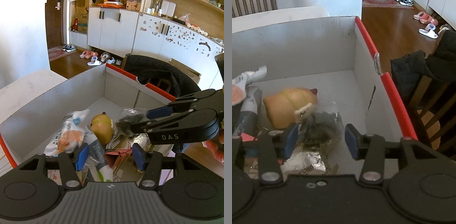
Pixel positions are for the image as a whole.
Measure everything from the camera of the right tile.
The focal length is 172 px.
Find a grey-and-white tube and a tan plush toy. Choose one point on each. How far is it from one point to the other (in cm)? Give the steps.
Grey-and-white tube: pixel (249, 112), depth ≈ 18.9 cm
Tan plush toy: pixel (289, 107), depth ≈ 20.8 cm
Difference in the image plane ≈ 4.5 cm
Depth difference = 20.8 − 18.9 = 1.9 cm
Total distance = √(difference in the image plane² + depth difference²) = √(4.5² + 1.9²) = 4.9 cm
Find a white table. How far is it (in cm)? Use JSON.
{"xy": [280, 15], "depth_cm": 47.9}
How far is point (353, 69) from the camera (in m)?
0.298
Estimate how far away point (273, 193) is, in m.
0.047
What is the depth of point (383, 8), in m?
2.136
